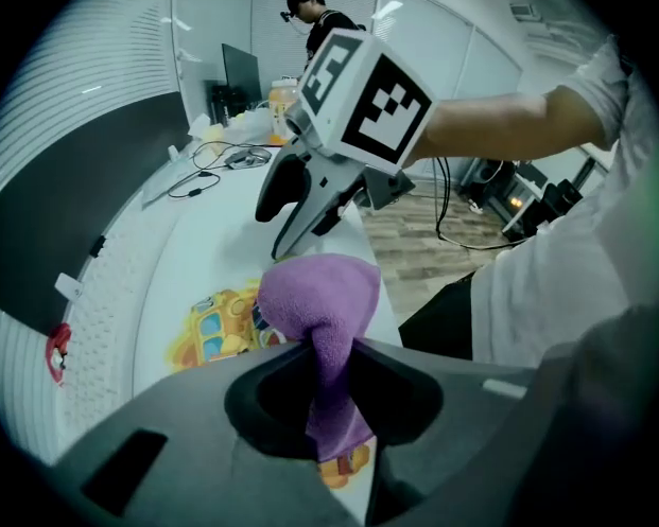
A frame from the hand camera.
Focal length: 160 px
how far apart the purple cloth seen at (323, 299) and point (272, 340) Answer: They're about 3.4 inches apart.
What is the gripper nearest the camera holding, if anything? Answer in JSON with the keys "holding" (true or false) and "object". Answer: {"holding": true, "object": "purple cloth"}
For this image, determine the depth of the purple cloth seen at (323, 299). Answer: 3.7 inches or so.
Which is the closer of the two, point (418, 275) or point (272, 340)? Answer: Closer: point (272, 340)
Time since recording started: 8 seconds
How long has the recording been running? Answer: 8 seconds
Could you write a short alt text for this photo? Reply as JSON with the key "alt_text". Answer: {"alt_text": "Wrist-camera view of a gripper at a white table, with a second gripper bearing a black-and-white marker cube nearby and a person in the background."}
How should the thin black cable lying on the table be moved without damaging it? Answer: Lift it gently, without yanking
